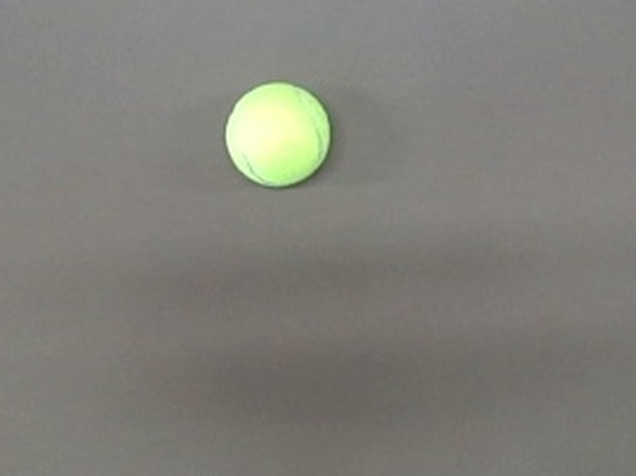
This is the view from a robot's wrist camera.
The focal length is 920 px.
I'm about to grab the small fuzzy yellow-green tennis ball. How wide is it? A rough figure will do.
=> 6 cm, roughly.
